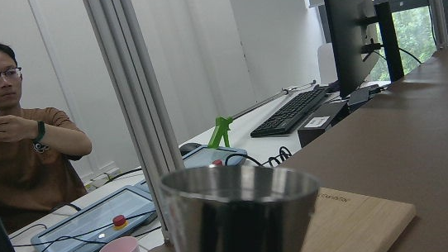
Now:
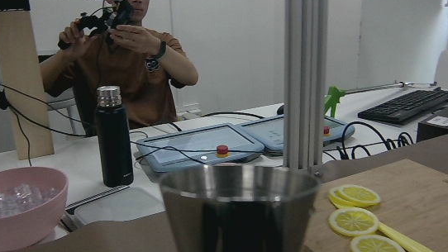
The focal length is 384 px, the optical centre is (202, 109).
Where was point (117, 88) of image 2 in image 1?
out of view
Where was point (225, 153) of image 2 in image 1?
[122, 223]
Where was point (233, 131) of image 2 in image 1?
[132, 193]
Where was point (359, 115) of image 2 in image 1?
[252, 134]
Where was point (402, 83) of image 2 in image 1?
[286, 91]
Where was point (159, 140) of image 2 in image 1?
[56, 230]
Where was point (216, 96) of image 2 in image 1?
[130, 148]
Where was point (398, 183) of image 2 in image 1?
hidden
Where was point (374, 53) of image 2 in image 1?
[261, 66]
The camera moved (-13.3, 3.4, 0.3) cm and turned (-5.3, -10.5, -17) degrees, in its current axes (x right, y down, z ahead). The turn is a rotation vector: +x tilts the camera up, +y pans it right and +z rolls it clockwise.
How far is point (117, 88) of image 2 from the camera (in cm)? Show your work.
Match in image 1: out of view, so can't triangulate
Depth ≈ 84.1 cm
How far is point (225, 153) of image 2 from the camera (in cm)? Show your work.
Match in image 1: (122, 223)
Lens distortion: small
Corrected for the turn = (122, 223) rotated by (5.3, 10.5, 17) degrees = (170, 166)
Disparity in x = 170 − 225 = -55 px
Pixels from centre = 170 − 202 = -32 px
Depth = (focal length × move right − pixels from centre × move ahead) ÷ disparity = (384 × (-13.3) − (-32) × 0.3) ÷ (-55) = (-5107.2 − (-9.6)) ÷ (-55) = -5097.6 ÷ (-55) = 92.7 cm
